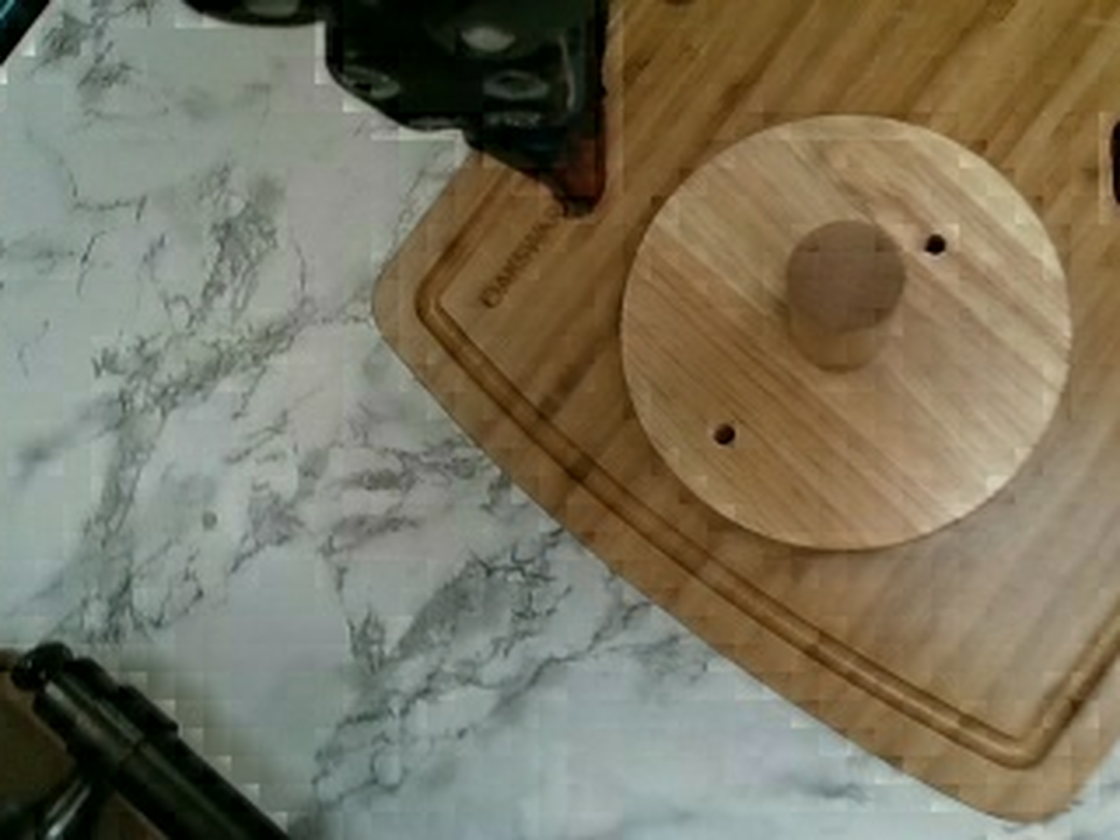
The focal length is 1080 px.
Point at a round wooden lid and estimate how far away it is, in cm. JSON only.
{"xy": [845, 453], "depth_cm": 34.1}
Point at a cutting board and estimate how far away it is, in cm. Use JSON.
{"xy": [974, 645], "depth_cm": 35.2}
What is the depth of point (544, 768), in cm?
38.3
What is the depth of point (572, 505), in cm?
37.6
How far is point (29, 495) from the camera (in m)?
0.434
